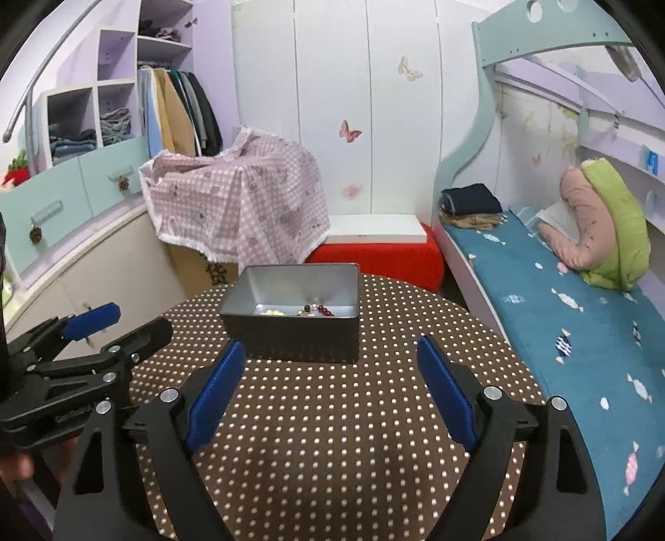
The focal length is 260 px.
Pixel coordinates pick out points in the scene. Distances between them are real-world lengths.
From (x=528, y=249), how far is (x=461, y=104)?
0.877 m

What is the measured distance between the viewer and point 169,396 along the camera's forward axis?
0.069 metres

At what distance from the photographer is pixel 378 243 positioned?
4.166 ft

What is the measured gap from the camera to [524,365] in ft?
0.731

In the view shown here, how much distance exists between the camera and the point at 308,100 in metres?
1.179

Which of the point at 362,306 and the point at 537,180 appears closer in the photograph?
the point at 362,306

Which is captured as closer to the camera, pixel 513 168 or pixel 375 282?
pixel 375 282

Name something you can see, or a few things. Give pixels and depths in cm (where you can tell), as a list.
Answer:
- dark red bead bracelet [326,310]
- grey metal tin [299,333]: 24.5 cm
- blue cover [561,300]
- round brown polka-dot table [332,437]: 19.6 cm

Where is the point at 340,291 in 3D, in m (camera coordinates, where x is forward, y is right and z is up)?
(0.329, 0.016, -0.018)

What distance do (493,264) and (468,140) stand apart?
30.77 inches

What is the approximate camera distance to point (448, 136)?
1.193 metres

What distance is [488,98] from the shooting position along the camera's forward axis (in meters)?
0.979

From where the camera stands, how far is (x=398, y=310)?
1.077 ft

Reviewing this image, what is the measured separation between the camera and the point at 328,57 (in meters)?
1.019

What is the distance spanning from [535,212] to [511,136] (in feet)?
1.665

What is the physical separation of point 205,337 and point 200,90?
138.5 cm

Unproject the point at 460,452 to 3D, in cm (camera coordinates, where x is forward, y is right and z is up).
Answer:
(16.3, 11.6, -15.3)
